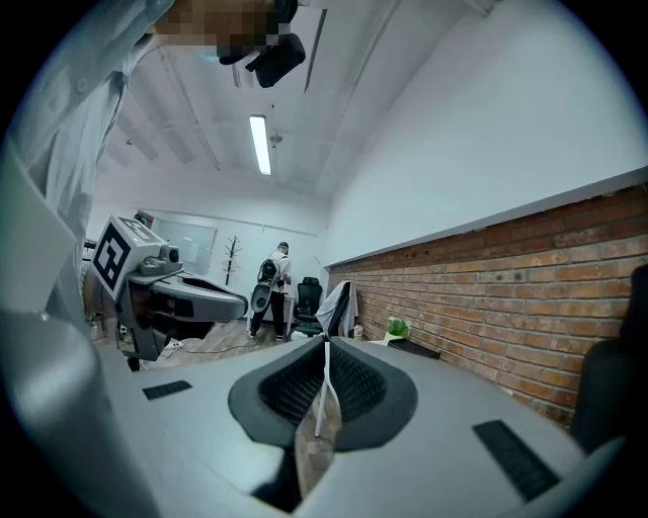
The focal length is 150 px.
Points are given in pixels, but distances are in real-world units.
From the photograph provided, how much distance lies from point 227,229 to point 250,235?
23.25 inches

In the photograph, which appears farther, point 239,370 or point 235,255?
point 235,255

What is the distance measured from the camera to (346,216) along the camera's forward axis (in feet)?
7.570

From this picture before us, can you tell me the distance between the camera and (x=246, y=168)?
10.209 feet

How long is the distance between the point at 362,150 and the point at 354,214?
1.119 m

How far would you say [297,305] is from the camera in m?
3.062

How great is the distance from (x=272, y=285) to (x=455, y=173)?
2628mm

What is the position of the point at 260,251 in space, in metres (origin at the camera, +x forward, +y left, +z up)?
(3.201, 1.451, 0.195)

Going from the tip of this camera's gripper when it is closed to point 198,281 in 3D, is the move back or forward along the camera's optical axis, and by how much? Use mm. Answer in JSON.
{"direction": "forward", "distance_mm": 69}

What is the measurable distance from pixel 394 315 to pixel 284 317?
6.901ft

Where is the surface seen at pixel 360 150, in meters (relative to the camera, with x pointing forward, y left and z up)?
(2.125, -0.560, 1.789)

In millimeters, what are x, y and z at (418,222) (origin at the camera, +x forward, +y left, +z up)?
(834, -564, 234)

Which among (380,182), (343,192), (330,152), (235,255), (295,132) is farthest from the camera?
(235,255)

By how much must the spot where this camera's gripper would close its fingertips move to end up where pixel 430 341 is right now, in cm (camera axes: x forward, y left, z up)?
(62.1, -61.9, -42.4)

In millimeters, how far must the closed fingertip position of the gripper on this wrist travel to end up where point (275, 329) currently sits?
2892

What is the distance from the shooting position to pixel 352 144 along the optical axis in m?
2.039

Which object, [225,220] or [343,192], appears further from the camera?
[225,220]

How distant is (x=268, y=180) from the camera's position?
3.335m

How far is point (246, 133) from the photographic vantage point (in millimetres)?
2078

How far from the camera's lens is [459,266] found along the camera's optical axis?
25.99 inches

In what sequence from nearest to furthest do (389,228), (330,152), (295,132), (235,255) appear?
(389,228) < (295,132) < (330,152) < (235,255)

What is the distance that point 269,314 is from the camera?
3017mm

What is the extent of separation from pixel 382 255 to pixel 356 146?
1877mm

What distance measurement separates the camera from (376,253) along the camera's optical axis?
1.426 meters

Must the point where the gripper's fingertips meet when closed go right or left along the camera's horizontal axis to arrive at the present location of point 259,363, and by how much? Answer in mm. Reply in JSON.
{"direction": "left", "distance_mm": 28}

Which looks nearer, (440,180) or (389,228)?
(440,180)

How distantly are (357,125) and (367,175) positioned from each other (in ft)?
2.701
